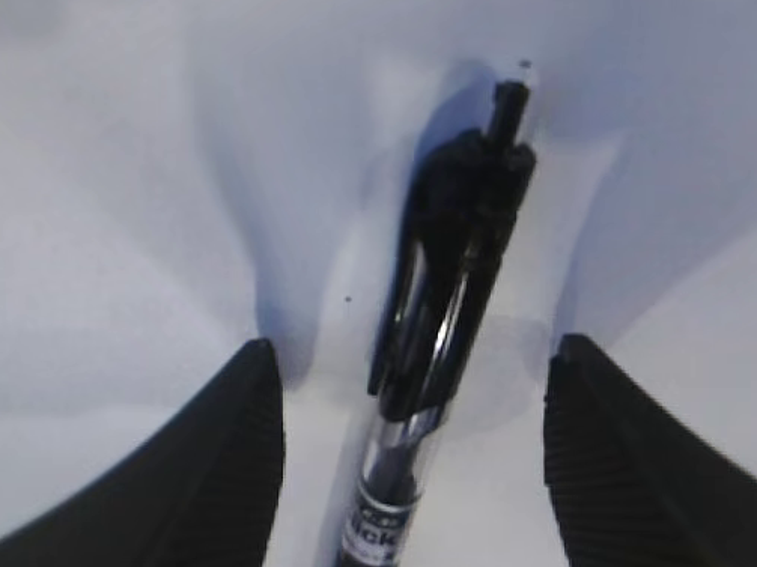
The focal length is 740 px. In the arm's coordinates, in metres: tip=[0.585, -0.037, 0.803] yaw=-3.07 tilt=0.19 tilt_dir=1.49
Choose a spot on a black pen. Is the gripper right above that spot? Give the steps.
Black pen: pixel (438, 324)
Spot straight below the gripper: (410, 358)
Gap right in the picture ~ 0.004 m
Gap up in the picture ~ 0.012 m
Picture right, in the arm's axes = (cos(yaw), sin(yaw)) = (cos(-3.07), sin(-3.07)) = (-0.997, -0.072)
Picture up, in the arm's axes = (-sin(yaw), cos(yaw)) = (0.072, -0.997)
Move = gap right * picture right + gap up * picture up = 0.004 * (-0.997, -0.072) + 0.012 * (0.072, -0.997) = (-0.003, -0.012) m
Target = tip + move = (0.585, -0.037) + (-0.003, -0.012) = (0.582, -0.049) m
Length of the move = sqrt((-0.003)**2 + (-0.012)**2) = 0.012 m
Lined up (within 0.02 m)? 0.012 < 0.02, so yes
